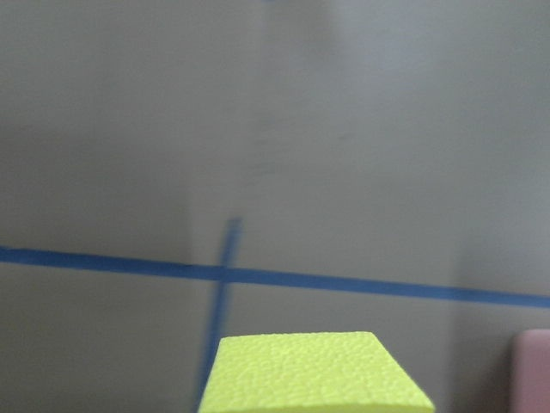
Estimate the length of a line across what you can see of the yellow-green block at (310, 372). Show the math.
Real size ≈ 4.4 cm
Edges: (211, 372), (405, 372)
Apparent size = 405 - 211 = 194 px
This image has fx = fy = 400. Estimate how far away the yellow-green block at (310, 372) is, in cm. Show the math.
Depth = focal length * real size / apparent size = 400 * 4.4 / 194 = 9.1 cm
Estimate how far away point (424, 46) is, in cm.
32.6
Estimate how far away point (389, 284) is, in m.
0.30
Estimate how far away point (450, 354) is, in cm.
30.2
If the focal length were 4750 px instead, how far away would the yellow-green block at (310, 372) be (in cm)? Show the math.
Depth = focal length * real size / apparent size = 4750 * 4.4 / 194 = 107.7 cm
